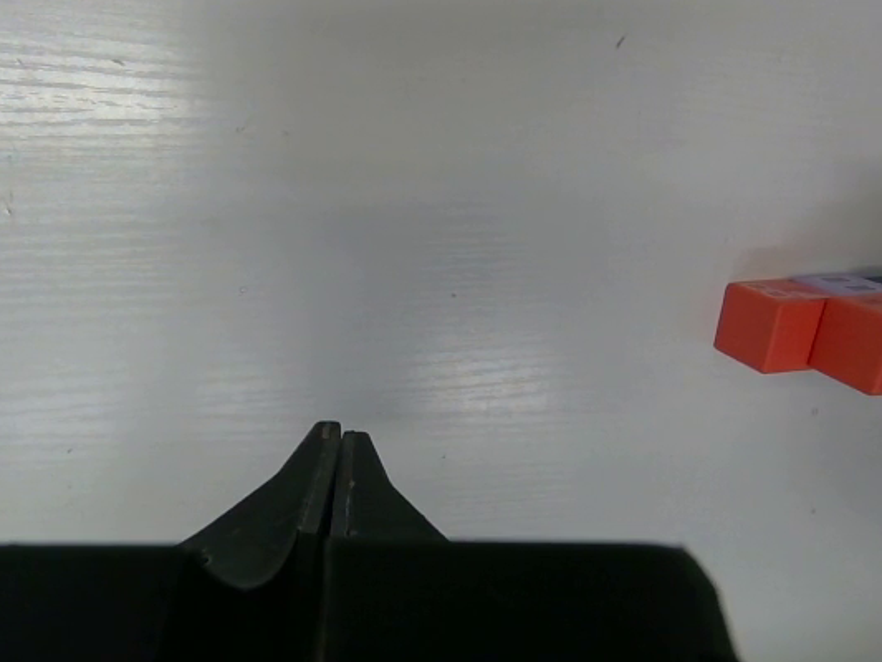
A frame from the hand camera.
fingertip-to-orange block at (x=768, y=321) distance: 19.6 cm
